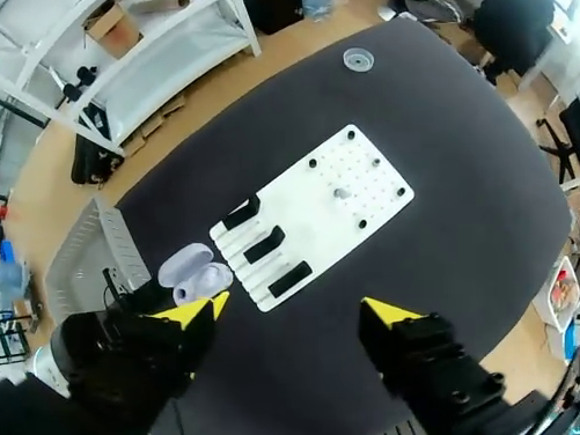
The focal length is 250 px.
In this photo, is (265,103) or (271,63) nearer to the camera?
(265,103)

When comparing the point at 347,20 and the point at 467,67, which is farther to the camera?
the point at 347,20

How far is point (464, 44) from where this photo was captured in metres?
1.171

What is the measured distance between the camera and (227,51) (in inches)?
46.90

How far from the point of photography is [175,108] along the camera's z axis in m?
1.307

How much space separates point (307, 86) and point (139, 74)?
63.88 inches

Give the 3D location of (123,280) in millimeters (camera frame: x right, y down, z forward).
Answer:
(-345, 130, 409)

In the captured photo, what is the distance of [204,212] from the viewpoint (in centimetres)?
39.8

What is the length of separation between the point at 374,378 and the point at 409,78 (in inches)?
21.72

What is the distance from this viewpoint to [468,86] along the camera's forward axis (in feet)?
1.202

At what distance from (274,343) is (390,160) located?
34.5cm

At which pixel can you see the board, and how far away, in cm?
(321, 206), 36.5 cm

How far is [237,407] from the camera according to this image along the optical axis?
0.332 m

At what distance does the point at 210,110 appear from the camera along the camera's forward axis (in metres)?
1.313

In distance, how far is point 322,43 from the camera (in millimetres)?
1298

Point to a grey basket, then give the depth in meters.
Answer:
(87, 256), 0.433 meters

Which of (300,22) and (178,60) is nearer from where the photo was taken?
(178,60)

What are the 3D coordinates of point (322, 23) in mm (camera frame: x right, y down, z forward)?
(222, -1382, 1329)

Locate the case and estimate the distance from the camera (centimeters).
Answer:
[197, 273], 17.4 centimeters

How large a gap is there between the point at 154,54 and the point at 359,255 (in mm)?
1928
